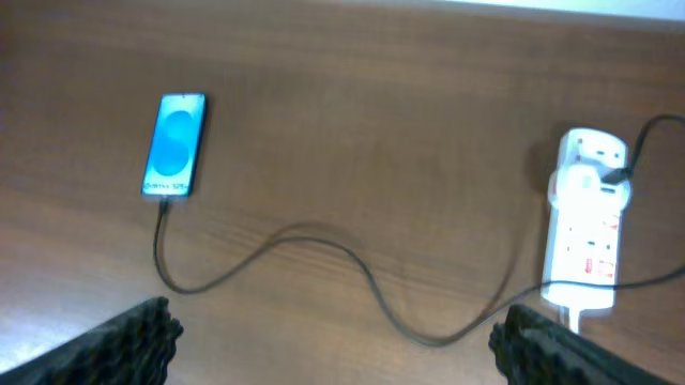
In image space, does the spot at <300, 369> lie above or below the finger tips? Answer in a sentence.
The spot at <300, 369> appears below the finger tips in the 2D image.
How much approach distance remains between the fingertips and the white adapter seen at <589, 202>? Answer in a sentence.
Only counting the approach direction, the white adapter seen at <589, 202> is forward of the fingertip plane by 255 millimetres.
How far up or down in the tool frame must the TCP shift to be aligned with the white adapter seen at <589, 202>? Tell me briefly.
It's 90 millimetres down.
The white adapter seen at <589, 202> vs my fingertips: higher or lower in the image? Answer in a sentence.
In the image, the white adapter seen at <589, 202> appears higher than the fingertips.
